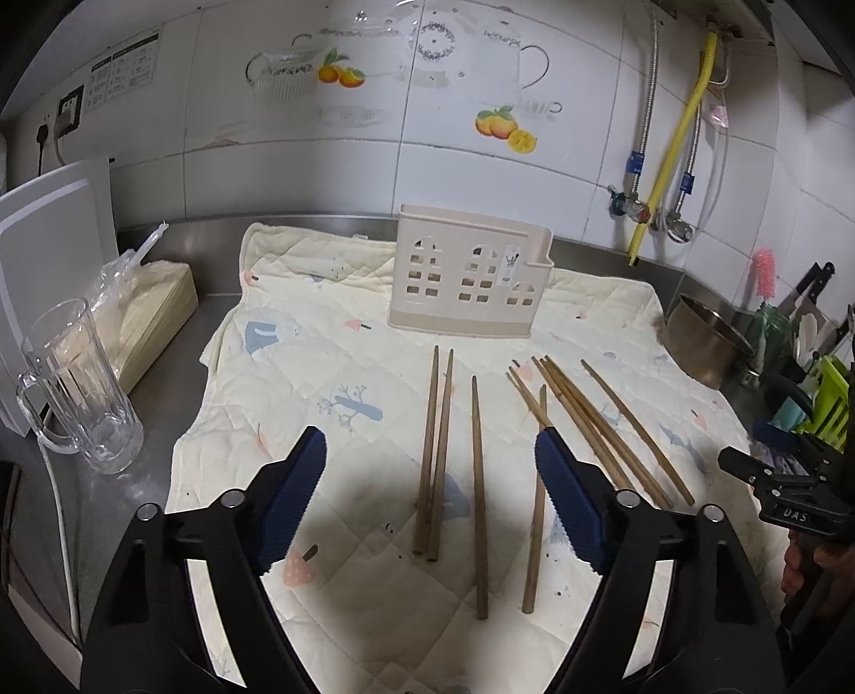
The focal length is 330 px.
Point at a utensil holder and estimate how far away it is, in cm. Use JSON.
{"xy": [471, 278], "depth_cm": 37.0}
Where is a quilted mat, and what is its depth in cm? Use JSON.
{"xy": [342, 331], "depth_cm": 37.8}
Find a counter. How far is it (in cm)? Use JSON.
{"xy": [177, 374], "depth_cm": 28.3}
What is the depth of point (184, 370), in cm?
29.2
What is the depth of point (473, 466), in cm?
25.3
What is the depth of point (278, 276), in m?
0.414
